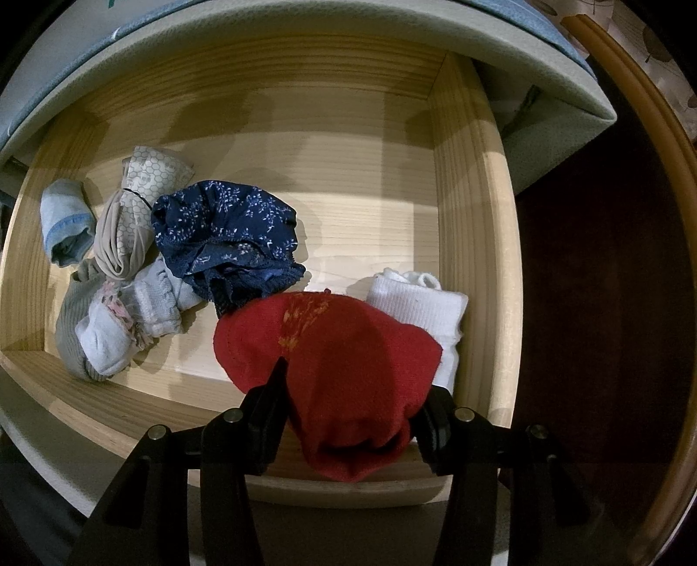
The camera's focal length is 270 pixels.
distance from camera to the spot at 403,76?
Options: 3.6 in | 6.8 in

6.8 in

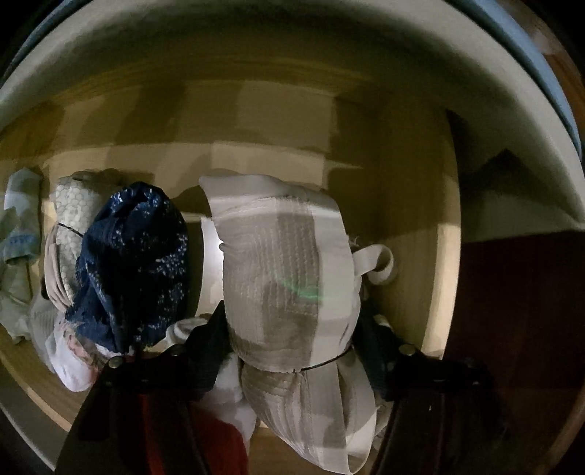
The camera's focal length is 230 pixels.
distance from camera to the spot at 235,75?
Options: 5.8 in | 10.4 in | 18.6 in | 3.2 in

5.8 in

